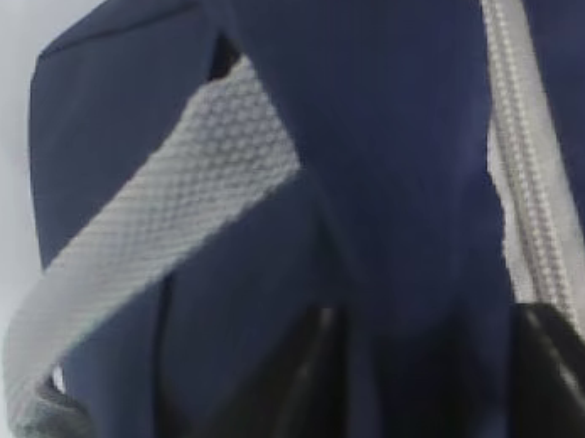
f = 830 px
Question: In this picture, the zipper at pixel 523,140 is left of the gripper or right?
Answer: right

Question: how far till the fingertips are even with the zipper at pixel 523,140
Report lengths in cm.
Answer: 1.8

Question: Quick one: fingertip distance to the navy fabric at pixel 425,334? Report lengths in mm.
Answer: 12

